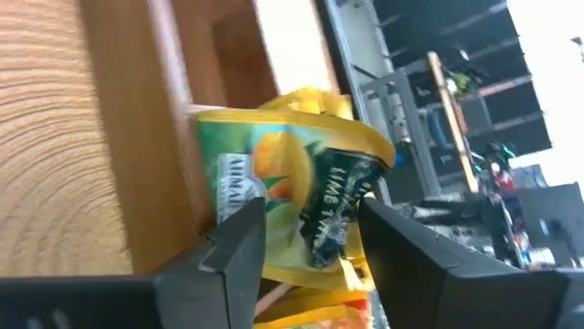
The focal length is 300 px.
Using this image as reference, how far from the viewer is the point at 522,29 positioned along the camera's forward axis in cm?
351.4

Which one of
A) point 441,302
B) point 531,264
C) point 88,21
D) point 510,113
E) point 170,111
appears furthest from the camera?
point 510,113

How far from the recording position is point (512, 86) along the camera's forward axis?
3.516 m

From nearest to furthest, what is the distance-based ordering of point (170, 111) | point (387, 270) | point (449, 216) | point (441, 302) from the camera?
point (441, 302) < point (387, 270) < point (170, 111) < point (449, 216)

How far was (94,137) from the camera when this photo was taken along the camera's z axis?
4.86 inches

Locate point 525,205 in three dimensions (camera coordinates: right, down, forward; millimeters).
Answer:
(1996, 363, 2502)

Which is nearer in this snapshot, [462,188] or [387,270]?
[387,270]

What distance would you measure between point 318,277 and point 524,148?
427.3 centimetres

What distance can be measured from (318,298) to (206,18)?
17.6 cm

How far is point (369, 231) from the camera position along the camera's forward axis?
0.312 feet

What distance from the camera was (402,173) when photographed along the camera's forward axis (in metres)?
2.461

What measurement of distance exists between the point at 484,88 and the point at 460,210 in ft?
5.812

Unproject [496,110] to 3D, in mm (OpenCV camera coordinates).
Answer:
(2505, -636, 3576)

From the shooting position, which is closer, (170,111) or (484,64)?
(170,111)

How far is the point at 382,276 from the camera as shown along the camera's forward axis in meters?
0.087

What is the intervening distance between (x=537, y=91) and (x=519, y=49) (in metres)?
0.563

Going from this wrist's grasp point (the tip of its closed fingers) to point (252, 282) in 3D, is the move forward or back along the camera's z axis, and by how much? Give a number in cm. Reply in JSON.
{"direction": "back", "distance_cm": 2.7}

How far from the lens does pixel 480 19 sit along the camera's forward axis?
3776 millimetres

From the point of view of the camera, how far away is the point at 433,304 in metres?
0.063

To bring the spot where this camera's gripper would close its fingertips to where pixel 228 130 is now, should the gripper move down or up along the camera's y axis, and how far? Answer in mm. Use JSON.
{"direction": "up", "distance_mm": 30}

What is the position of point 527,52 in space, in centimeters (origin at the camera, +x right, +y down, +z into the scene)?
(279.8, -129.6, 346.6)

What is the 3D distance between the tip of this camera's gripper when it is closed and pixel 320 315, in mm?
40

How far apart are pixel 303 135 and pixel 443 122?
10.158ft

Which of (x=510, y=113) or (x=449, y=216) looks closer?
(x=449, y=216)

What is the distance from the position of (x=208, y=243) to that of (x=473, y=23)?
15.763 feet

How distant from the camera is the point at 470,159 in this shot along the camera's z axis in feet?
8.230

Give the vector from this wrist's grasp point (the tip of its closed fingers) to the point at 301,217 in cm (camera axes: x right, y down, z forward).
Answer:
(-0.7, 0.0, -0.5)
